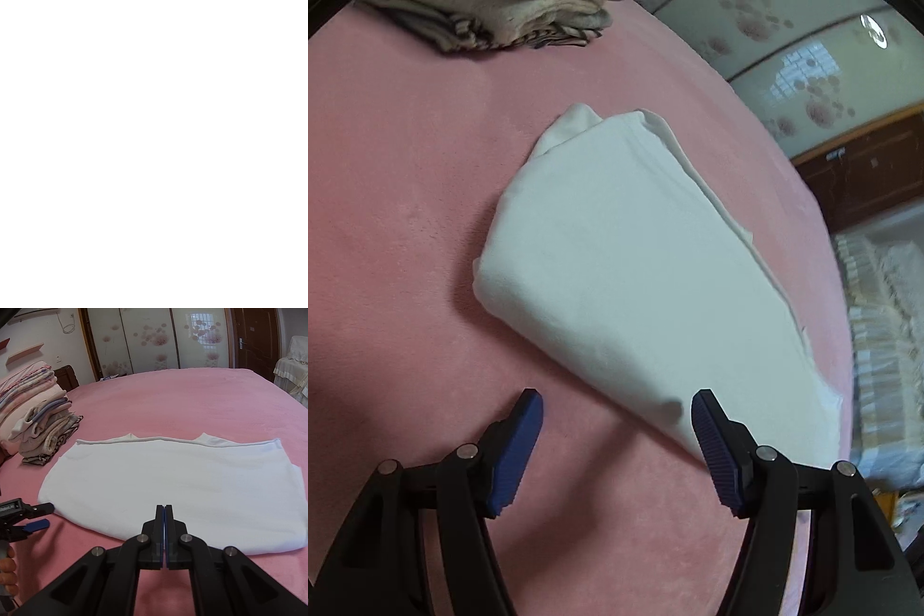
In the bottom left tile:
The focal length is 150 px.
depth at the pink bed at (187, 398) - 48 centimeters
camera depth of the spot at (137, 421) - 41 centimeters
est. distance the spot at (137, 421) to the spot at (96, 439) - 13 centimeters
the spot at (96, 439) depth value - 40 centimeters
